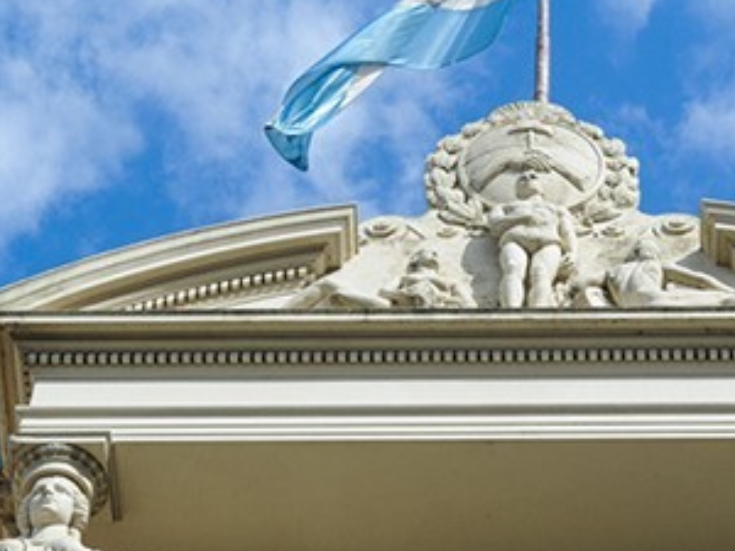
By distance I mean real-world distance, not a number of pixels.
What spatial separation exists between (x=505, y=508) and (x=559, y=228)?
6.62 feet

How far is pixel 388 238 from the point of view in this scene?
19.2 m

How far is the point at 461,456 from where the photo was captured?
1763cm

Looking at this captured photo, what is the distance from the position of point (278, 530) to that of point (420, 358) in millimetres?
1186

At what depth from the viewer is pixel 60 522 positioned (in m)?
17.0

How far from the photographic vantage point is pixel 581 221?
19.4 metres

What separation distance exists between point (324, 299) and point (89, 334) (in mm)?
1344

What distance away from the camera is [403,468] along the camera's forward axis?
57.9 feet

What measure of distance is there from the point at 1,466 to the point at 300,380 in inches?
67.1

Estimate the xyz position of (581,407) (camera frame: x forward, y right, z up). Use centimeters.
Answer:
(1766, 113, -70)

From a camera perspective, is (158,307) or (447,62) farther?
(447,62)

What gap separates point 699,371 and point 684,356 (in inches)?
4.7

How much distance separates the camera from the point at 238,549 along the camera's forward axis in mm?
17940

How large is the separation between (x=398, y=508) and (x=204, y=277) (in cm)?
189

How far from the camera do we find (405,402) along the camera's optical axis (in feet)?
58.2

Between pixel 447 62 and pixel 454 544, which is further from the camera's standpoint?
pixel 447 62

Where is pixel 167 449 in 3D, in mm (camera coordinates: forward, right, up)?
(17609, -1042, -909)

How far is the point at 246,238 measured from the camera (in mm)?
18809

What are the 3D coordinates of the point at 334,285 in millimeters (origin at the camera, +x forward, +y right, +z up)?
(18562, -182, -54)

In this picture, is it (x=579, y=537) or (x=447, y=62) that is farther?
(x=447, y=62)

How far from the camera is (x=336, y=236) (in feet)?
61.9
